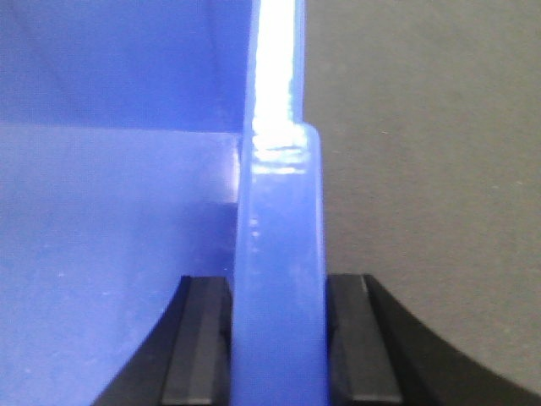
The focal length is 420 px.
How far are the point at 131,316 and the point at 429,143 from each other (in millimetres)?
343

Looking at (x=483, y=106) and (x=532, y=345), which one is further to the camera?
(x=483, y=106)

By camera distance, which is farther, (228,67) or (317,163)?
(228,67)

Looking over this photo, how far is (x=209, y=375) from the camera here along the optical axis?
3.13 inches

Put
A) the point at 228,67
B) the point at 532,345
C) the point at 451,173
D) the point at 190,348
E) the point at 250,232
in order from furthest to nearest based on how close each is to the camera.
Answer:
1. the point at 451,173
2. the point at 532,345
3. the point at 228,67
4. the point at 250,232
5. the point at 190,348

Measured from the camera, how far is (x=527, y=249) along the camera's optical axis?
1.257ft

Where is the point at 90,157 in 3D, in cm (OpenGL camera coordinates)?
(-13.3, 2.3, -31.2)

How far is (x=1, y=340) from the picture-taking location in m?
0.220

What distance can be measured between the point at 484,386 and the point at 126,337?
9.23 inches

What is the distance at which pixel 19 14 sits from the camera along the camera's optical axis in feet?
0.743

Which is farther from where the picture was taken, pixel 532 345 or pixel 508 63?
pixel 508 63

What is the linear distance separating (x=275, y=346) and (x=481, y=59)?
533mm

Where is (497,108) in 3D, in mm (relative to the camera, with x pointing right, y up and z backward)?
(256, 91, -476)

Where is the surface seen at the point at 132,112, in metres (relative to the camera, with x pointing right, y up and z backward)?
(-0.098, 0.055, -0.300)

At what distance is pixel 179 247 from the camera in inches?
11.08

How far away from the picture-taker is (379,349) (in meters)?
0.086

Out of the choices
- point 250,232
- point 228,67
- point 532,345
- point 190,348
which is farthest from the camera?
point 532,345

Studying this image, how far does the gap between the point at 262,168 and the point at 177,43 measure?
156 millimetres

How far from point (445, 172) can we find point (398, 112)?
3.53 inches

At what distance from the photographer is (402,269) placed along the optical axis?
37.5cm

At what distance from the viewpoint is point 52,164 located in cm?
31.0

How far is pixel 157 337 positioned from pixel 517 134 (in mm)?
477

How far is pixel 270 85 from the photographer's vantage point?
0.422ft
